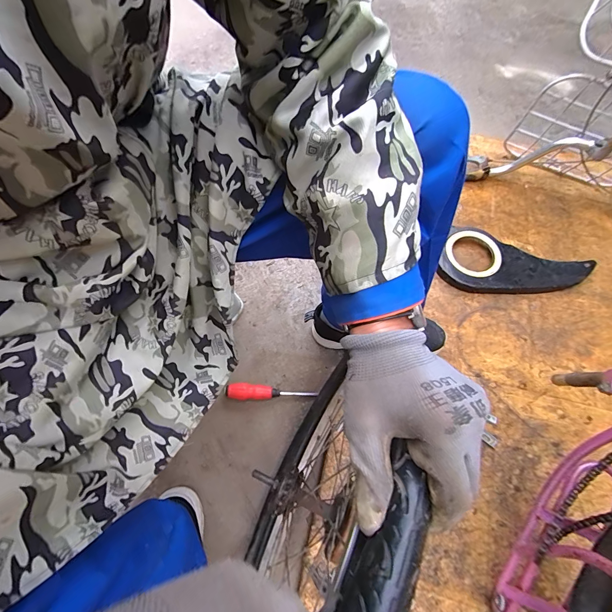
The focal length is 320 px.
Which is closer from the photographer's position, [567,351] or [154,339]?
[154,339]

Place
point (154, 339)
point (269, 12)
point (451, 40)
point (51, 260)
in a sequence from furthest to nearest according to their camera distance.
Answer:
point (451, 40)
point (154, 339)
point (51, 260)
point (269, 12)

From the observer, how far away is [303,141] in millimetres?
243

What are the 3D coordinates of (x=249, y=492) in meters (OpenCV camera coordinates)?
(-0.106, 0.347, 0.602)

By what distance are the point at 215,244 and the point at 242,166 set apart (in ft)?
0.264

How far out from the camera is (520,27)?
121.4cm

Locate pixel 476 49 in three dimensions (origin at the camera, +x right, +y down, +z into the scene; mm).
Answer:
(622, -936, 1178)

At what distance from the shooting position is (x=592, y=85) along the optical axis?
27.78 inches

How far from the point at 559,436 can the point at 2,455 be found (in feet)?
2.791

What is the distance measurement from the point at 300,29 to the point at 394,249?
0.166 meters

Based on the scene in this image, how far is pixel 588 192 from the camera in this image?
89.5 cm

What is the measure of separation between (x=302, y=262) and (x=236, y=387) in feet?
1.102

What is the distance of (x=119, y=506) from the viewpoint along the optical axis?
0.323 metres

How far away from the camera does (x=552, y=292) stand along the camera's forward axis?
76.4 cm

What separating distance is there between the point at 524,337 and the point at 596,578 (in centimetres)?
42.7

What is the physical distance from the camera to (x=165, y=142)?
1.035ft

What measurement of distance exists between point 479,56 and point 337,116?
1356 mm

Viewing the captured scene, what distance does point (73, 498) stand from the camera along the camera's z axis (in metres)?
0.294

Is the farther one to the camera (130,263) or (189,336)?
(189,336)

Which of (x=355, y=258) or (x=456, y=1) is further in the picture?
(x=456, y=1)

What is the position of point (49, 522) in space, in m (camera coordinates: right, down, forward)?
(-0.219, 0.185, 0.276)

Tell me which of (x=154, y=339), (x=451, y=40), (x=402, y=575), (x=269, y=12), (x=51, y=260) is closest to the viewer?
(x=402, y=575)

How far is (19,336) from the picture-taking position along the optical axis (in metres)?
0.282
